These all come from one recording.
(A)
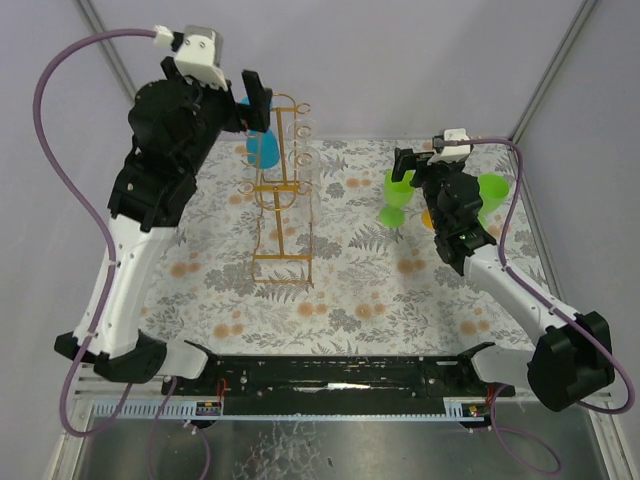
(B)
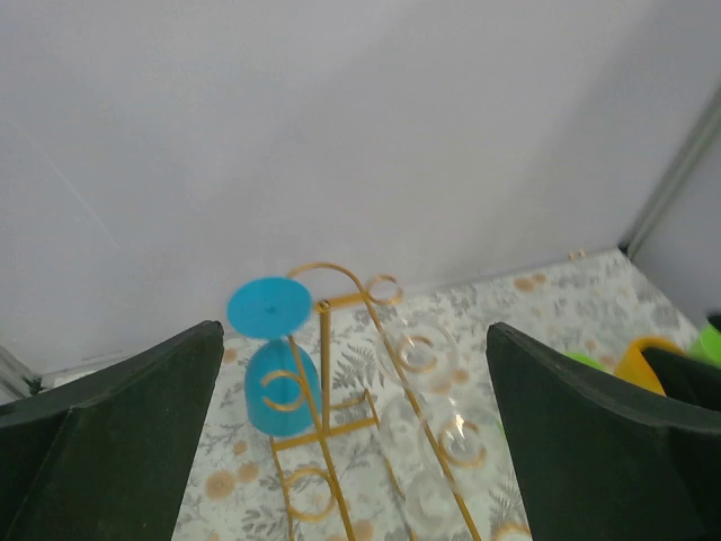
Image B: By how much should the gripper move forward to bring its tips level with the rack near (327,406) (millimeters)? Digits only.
144

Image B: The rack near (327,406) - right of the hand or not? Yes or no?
no

